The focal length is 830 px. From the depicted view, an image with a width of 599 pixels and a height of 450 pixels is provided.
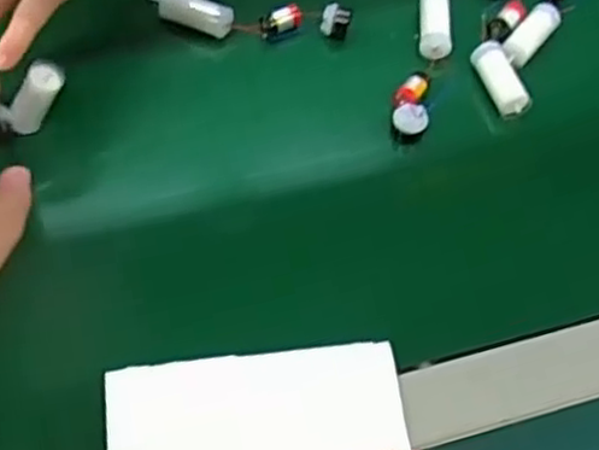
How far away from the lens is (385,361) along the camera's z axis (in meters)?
0.443

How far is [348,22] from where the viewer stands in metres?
0.591

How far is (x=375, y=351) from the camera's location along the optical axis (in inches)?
17.61

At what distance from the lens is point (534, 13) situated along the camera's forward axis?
23.21 inches

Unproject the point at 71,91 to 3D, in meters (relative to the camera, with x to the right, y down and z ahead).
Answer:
(-0.159, -0.093, 0.576)

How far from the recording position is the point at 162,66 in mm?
595

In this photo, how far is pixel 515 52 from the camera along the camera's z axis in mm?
571

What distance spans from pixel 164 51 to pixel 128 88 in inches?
1.46

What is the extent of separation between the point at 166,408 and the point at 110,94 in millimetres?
256

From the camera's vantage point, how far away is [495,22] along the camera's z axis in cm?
59.6

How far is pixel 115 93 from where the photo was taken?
0.588m

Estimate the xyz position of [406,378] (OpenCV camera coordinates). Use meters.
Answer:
(0.059, 0.084, 0.462)

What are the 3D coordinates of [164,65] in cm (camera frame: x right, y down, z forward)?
(-9.7, -11.4, 59.5)

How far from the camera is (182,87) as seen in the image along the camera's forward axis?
60.4 cm

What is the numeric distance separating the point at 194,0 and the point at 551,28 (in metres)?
0.249
